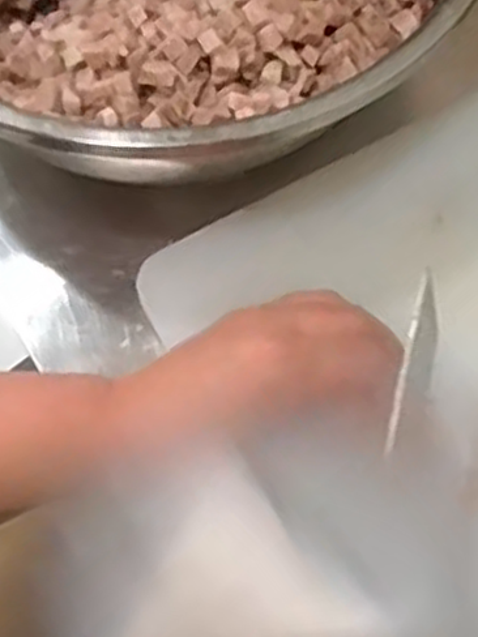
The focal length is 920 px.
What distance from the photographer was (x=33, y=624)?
1.682ft

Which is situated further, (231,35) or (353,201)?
(353,201)

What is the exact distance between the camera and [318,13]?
44.2cm

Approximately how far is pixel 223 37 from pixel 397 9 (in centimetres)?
8.9

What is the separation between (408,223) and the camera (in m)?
0.49

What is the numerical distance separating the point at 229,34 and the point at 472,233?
0.17m

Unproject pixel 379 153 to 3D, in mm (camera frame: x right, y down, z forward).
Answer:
(78, -92, 512)

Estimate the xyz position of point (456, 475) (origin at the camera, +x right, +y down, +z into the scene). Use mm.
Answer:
(101, 72, 445)

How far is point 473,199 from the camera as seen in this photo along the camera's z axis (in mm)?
499

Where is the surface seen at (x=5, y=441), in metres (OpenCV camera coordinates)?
(-0.099, 0.052, 0.394)

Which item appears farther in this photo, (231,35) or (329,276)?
(329,276)

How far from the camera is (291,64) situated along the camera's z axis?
17.07 inches

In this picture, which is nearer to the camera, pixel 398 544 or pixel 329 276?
pixel 398 544

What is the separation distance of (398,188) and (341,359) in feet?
0.44

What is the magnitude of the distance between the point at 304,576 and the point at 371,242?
173mm

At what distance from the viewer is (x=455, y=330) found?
47.0 cm

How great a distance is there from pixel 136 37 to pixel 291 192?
5.01 inches

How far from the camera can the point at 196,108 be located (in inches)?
16.85

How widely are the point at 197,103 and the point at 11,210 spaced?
0.16 meters

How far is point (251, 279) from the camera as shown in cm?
49.2

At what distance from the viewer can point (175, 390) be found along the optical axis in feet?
1.33
